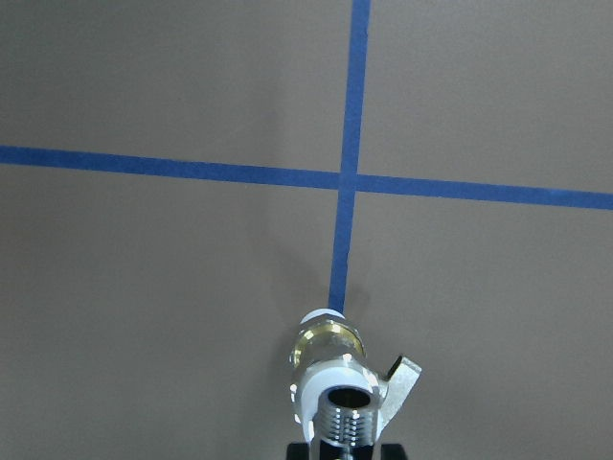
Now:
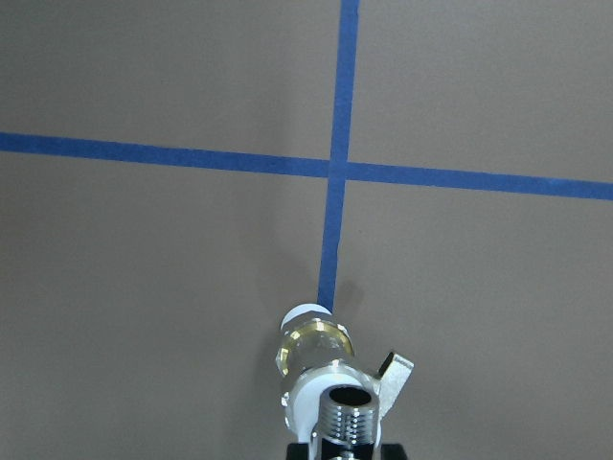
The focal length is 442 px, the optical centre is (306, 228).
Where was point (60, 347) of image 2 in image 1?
[81, 352]
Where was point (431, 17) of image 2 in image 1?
[437, 36]
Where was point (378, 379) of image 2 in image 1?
[386, 382]
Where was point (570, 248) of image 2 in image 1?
[571, 256]
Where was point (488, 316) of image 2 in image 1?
[493, 321]
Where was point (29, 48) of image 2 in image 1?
[52, 67]
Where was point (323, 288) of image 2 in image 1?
[334, 295]
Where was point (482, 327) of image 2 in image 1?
[486, 332]
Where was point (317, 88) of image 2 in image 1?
[328, 104]
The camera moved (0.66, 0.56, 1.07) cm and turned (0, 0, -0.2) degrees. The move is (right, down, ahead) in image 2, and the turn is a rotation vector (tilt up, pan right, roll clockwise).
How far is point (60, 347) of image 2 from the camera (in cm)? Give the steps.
Match in image 1: (81, 352)
Lens distortion: small
Without the rotation = (81, 352) rotated by (0, 0, 0.2) degrees = (81, 351)
Disparity in x = 81 − 60 = 21 px
Pixels from centre = 81 − 306 = -225 px
Depth = (focal length × move right − pixels from centre × move ahead) ÷ disparity = (442 × 0.66 − (-225) × 1.07) ÷ 21 = (291.72 − (-240.75)) ÷ 21 = 532.47 ÷ 21 = 25.4 cm
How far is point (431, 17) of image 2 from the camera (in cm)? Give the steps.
Match in image 1: (437, 36)
Lens distortion: small
Without the rotation = (437, 36) rotated by (0, 0, 0.2) degrees = (438, 36)
Disparity in y = 36 − 17 = 19 px
Pixels from centre = 36 − 228 = -192 px
Depth = (focal length × move down − pixels from centre × move ahead) ÷ disparity = (442 × 0.56 − (-192) × 1.07) ÷ 19 = (247.52 − (-205.44)) ÷ 19 = 452.96 ÷ 19 = 23.8 cm
